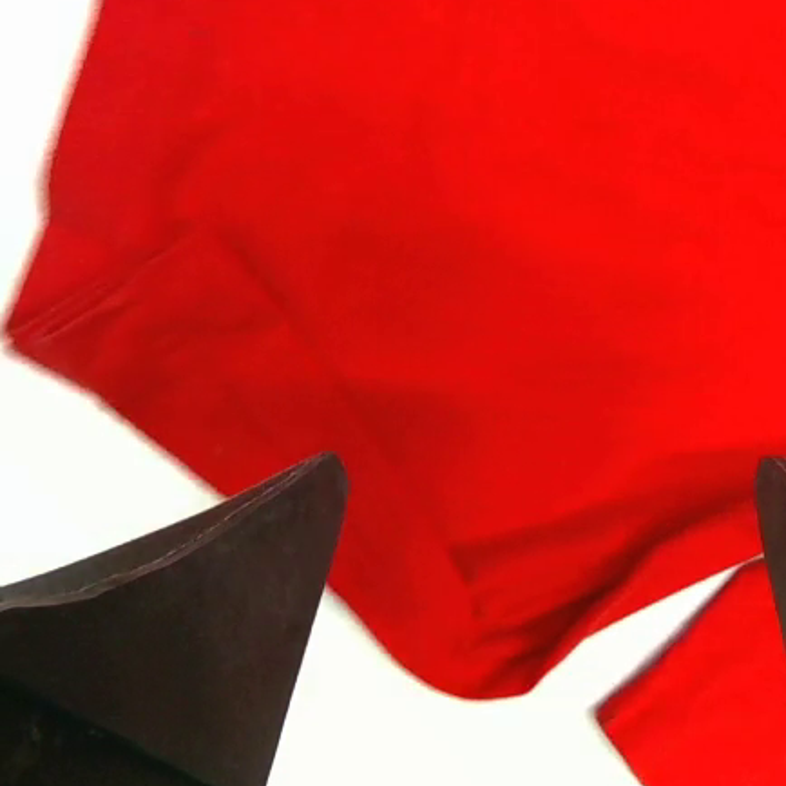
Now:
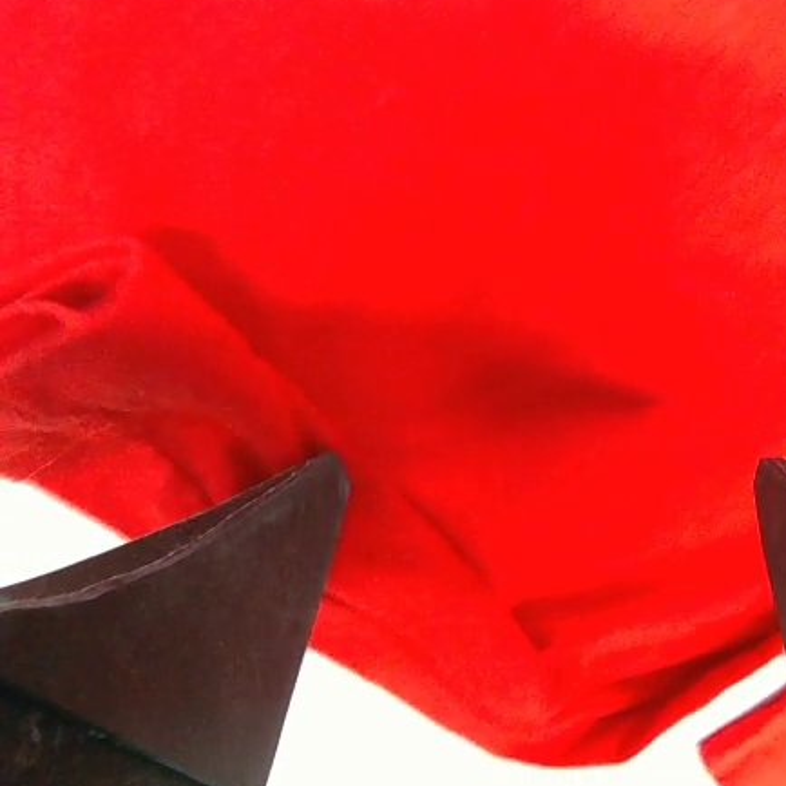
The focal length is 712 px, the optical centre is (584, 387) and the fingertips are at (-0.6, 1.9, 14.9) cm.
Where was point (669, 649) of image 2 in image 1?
[564, 589]
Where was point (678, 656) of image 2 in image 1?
[569, 595]
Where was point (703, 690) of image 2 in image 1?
[582, 629]
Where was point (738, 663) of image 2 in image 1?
[609, 604]
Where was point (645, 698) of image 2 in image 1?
[543, 637]
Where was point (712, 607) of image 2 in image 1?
[601, 552]
